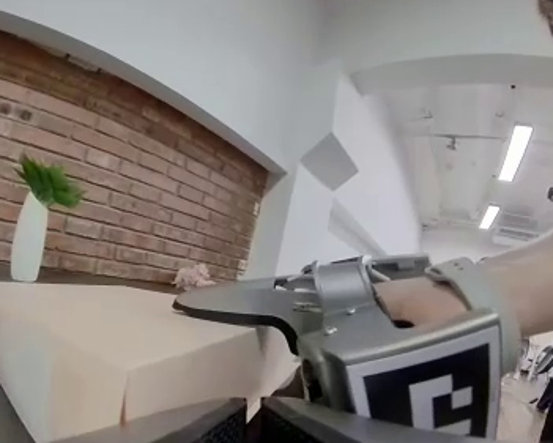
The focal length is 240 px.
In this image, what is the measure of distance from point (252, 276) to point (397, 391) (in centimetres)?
117.6

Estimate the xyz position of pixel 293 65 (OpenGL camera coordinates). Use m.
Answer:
(0.110, 0.904, -1.319)

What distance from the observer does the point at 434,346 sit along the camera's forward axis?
0.238 feet

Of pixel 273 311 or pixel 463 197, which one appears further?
pixel 463 197

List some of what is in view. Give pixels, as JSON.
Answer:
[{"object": "box", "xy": [95, 346]}]

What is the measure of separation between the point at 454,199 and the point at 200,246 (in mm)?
4775

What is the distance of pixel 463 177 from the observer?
10.945 ft

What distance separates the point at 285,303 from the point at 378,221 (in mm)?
2561

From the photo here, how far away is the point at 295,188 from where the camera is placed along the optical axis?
1.251m

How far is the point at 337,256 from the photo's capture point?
2133 millimetres

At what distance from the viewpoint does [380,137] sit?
7.948 ft

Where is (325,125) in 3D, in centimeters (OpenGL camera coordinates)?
(24.8, 49.2, -121.5)

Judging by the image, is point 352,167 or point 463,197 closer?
point 352,167

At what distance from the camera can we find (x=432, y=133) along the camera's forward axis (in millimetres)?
2774

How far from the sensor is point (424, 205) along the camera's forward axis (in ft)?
15.325

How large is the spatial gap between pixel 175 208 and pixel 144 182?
0.543 ft

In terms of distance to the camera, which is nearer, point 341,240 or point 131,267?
point 131,267

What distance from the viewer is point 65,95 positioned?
1.943 ft
